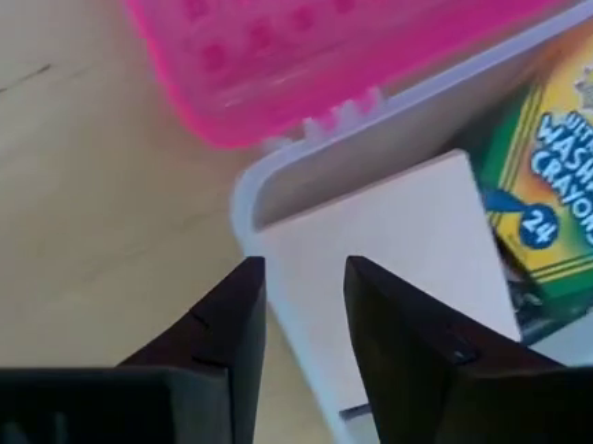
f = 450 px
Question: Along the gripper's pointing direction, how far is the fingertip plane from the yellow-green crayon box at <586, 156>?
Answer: 58mm

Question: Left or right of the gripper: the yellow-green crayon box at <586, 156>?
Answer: right

